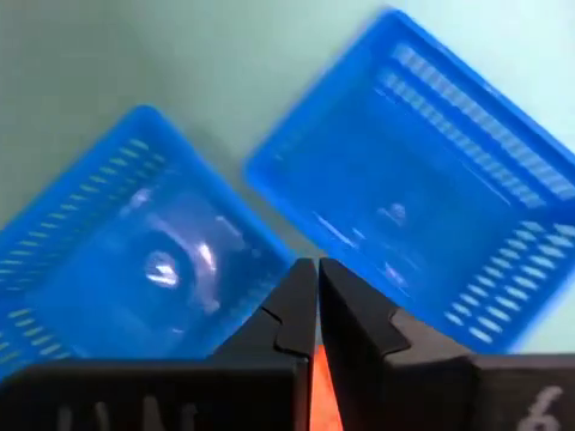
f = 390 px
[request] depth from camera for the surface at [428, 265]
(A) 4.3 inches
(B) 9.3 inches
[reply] (B)
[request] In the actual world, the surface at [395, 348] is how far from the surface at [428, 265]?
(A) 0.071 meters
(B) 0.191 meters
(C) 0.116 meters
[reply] (B)
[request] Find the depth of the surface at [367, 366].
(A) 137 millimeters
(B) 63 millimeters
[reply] (B)
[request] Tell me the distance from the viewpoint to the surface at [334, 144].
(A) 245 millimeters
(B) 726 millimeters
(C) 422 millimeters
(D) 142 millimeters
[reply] (A)
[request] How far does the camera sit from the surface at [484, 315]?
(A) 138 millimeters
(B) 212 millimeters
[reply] (B)
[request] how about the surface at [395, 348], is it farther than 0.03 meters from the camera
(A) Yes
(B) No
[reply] (A)
